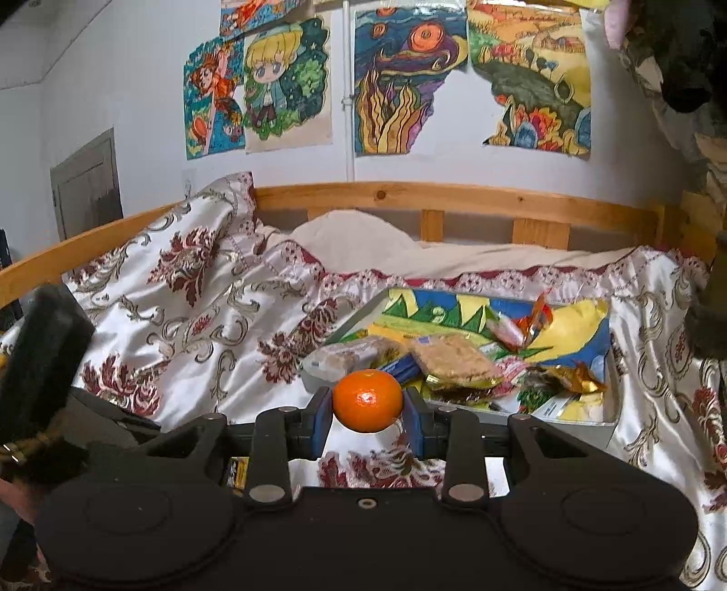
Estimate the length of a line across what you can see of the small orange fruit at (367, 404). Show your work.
True size: about 2.6 cm
Endpoints: (367, 369), (367, 432)
Size in pixels = 432 - 369 = 63 px
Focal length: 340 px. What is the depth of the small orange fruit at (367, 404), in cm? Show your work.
Depth = focal length * true size / size in pixels = 340 * 2.6 / 63 = 14.0 cm
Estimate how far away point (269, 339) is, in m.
0.51
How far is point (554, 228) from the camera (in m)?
0.58
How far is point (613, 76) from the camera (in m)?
0.44
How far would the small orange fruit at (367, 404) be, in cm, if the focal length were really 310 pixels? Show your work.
Depth = focal length * true size / size in pixels = 310 * 2.6 / 63 = 12.8 cm
